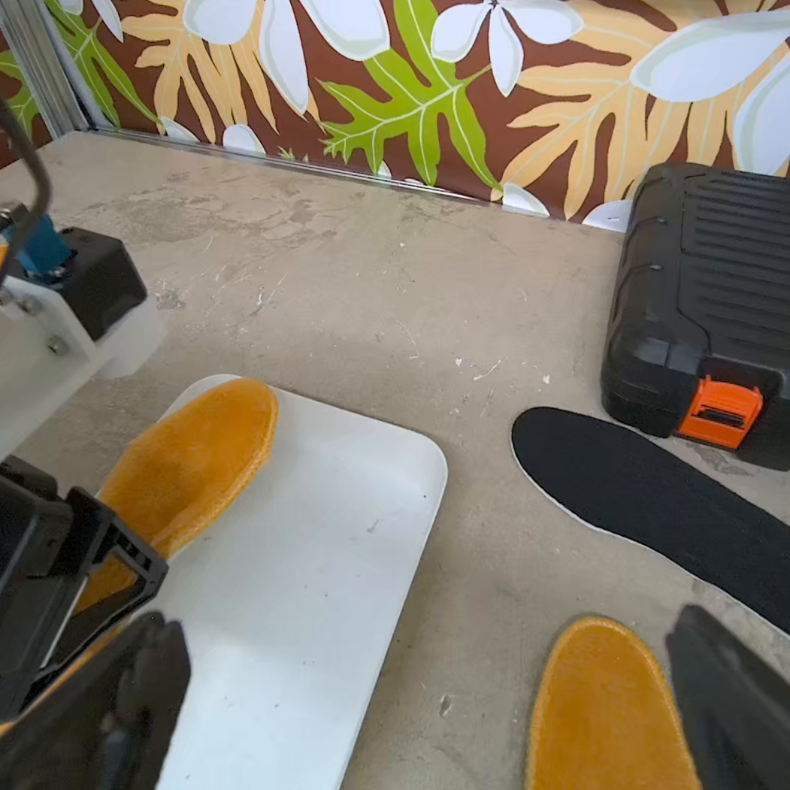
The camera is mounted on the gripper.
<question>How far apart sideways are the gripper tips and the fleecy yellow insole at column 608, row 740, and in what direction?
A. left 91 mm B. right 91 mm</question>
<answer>B</answer>
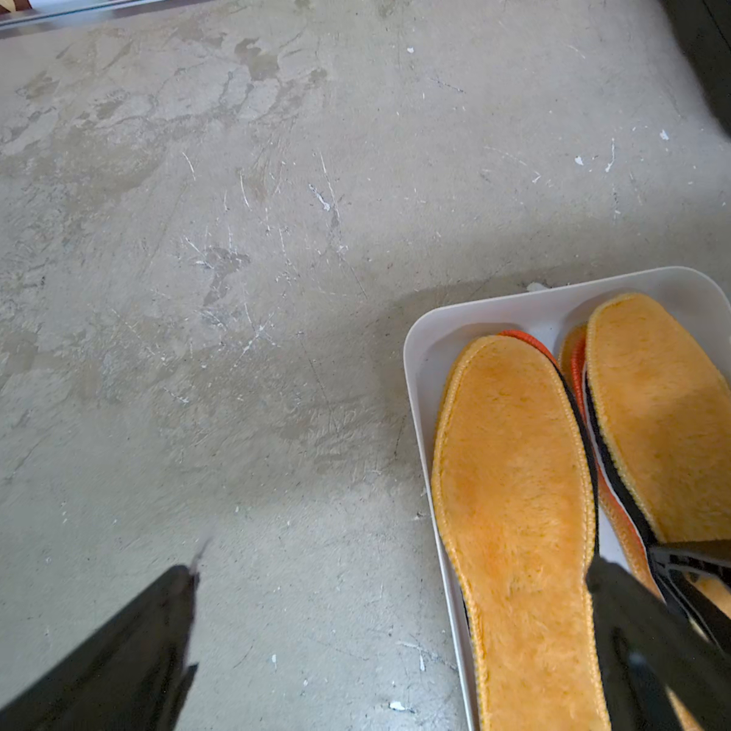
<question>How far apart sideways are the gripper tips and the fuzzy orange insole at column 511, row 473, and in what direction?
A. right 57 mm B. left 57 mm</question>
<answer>A</answer>
